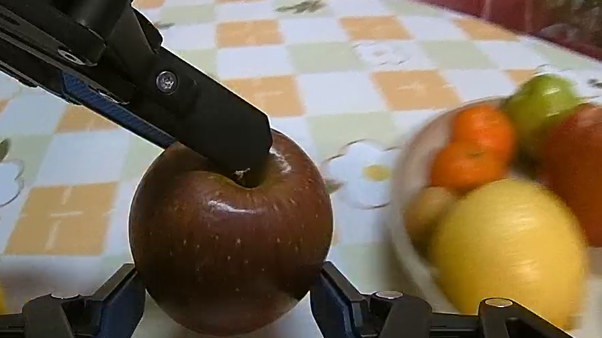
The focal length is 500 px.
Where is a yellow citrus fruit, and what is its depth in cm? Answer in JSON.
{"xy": [510, 240], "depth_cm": 14.7}
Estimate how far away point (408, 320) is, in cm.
8.4
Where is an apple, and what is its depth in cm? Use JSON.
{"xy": [226, 255], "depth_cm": 11.6}
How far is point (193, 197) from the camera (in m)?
0.119
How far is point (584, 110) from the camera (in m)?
0.187
